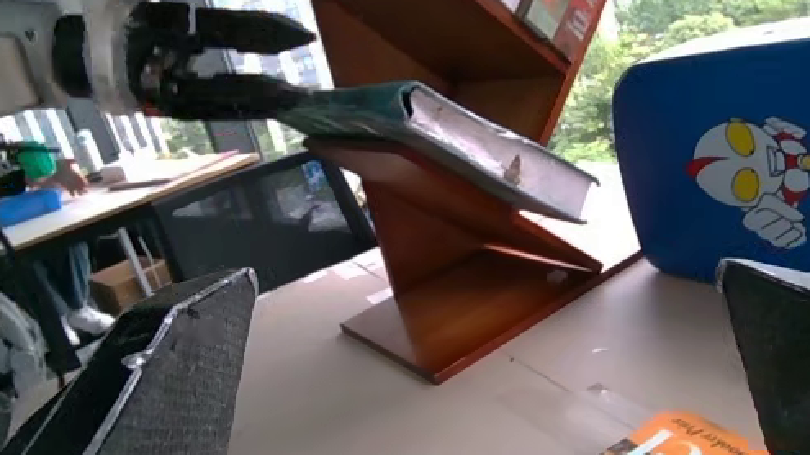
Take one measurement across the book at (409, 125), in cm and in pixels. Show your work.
Physical span: about 17.6 cm
Edges: (309, 90), (589, 188)
Span in the image = sqrt((589 - 309)^2 + (188 - 90)^2) = 297 px
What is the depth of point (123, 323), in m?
0.07
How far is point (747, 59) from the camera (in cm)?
35.5
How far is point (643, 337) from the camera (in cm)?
40.1
